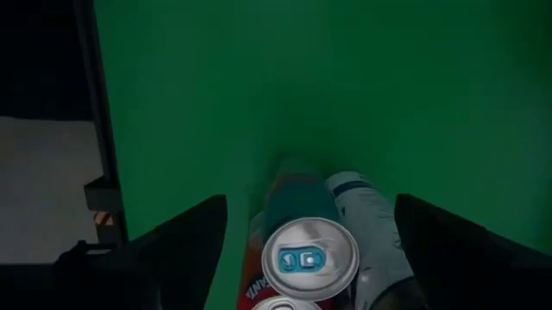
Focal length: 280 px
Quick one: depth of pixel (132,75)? around 244 mm
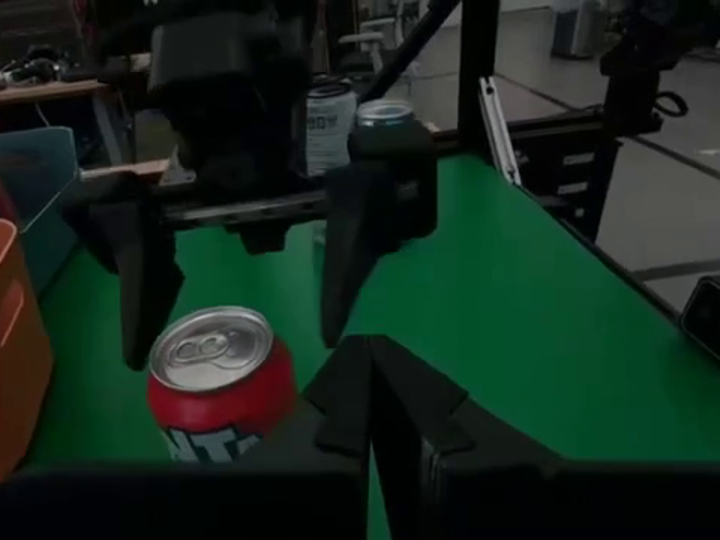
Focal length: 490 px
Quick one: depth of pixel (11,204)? around 528 mm
